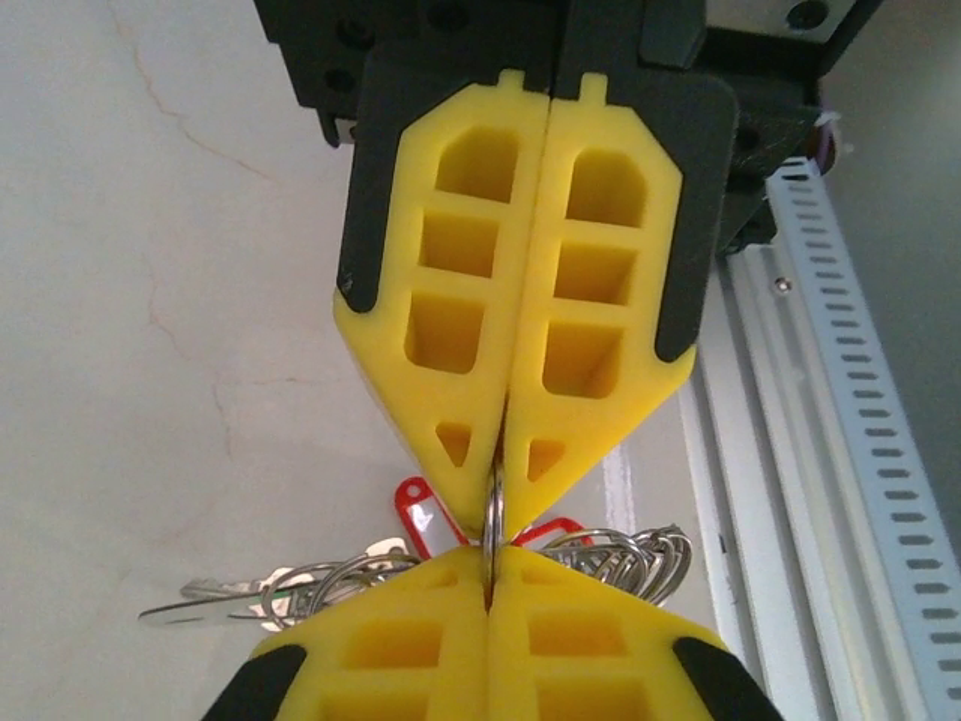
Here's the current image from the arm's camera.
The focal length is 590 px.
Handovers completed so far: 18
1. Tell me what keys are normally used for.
Opening and closing locks
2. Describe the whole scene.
Two yellow gripper tips with black mounts meet over a pale surface, with a metal ring held upright between them. Keys, more rings and red-edged tags spread out to either side. A silver rail and a light slotted strip run along the right.
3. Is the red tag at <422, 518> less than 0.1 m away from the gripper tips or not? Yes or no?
no
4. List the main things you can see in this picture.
Yellow and black grippers, keys, metal rings, red tags, metal rail, slotted strip
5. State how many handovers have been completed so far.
18 handovers have been completed so far.
